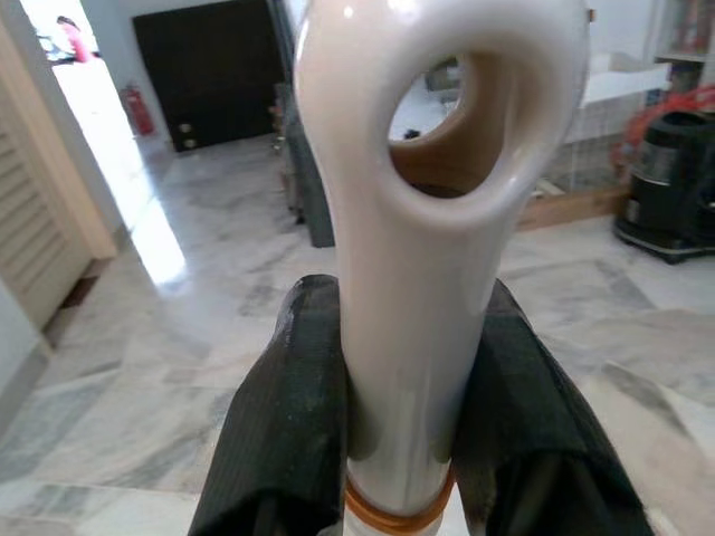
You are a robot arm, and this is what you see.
Query: How far away does point 676,383 sit from the point where this was shot?
Result: Its depth is about 101.6 centimeters.
Query: Give the 3D distance separating point 27,474 and point 442,450.
Result: It comes to 134.0 centimeters.
Query: Tell me how far into the scene point 27,474 sits, measured from the camera.
Result: It's about 106.3 centimeters away.
Query: Please compute the straight-line distance between point 676,383 and point 327,83.
Result: I'd say 121.9 centimeters.
Query: Report the depth value at point 442,450.
Result: 7.9 centimeters.
Query: How much distance separates the camera from point 124,481?
Result: It's roughly 100.3 centimeters from the lens.
